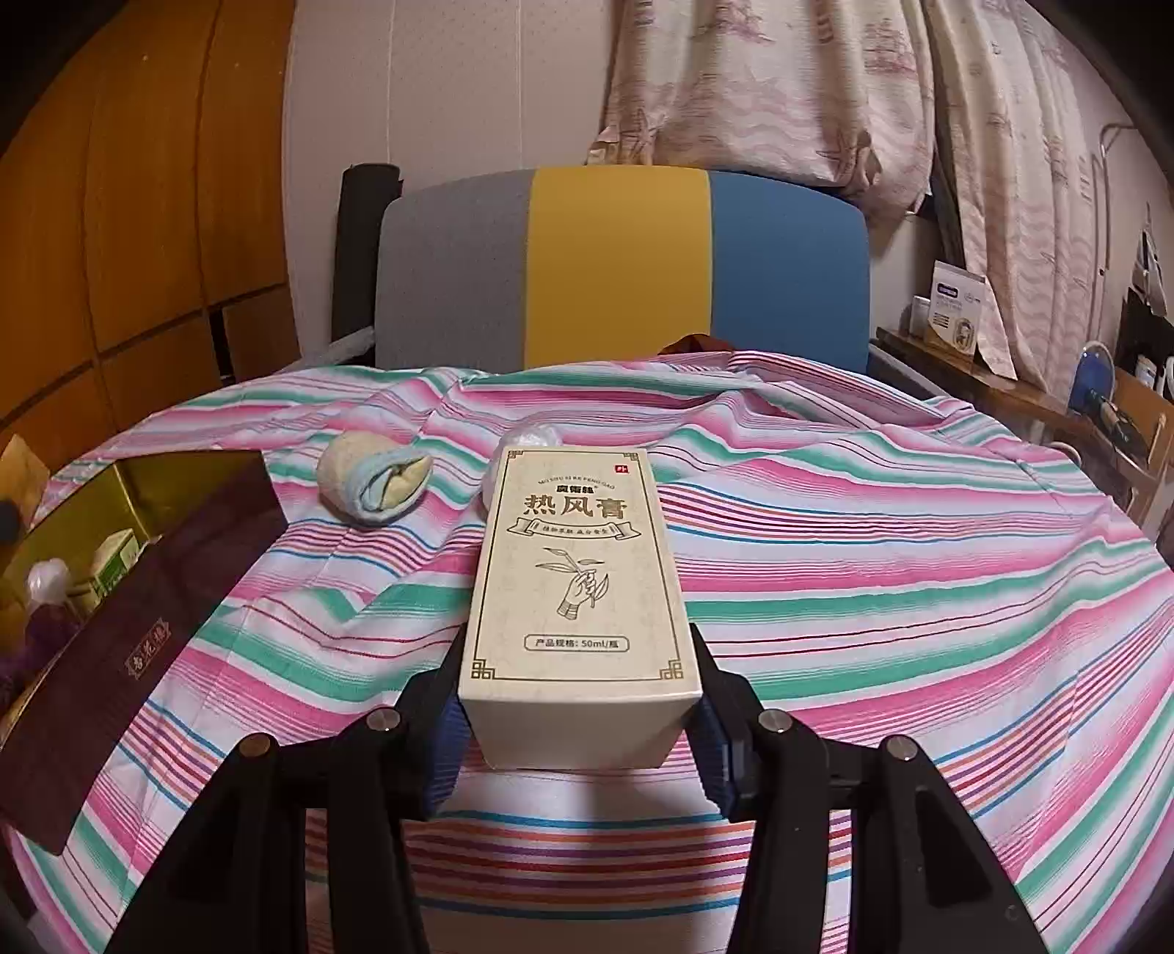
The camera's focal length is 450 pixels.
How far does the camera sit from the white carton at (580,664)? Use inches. 3.5
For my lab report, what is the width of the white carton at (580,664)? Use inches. 1.9
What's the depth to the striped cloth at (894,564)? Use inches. 8.5
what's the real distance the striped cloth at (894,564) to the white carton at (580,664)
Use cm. 22.5
